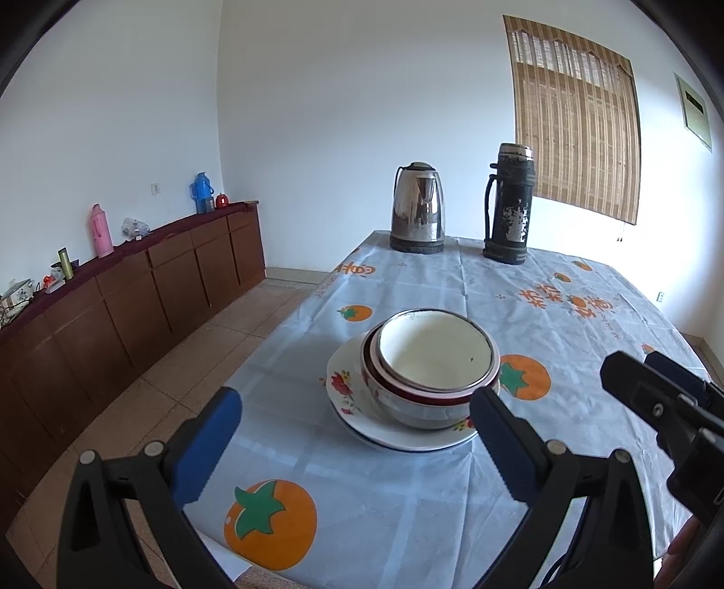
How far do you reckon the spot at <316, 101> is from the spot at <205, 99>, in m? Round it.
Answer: About 1.2 m.
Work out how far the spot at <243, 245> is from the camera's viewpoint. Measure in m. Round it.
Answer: About 2.3 m.
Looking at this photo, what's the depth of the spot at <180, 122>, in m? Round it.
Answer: About 1.6 m.
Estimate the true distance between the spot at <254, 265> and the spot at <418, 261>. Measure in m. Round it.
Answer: About 2.2 m.
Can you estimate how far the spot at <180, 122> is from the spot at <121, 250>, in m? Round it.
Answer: About 1.3 m.
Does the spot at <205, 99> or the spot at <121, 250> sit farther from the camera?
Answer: The spot at <205, 99>.
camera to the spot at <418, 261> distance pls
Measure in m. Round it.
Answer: About 0.7 m.
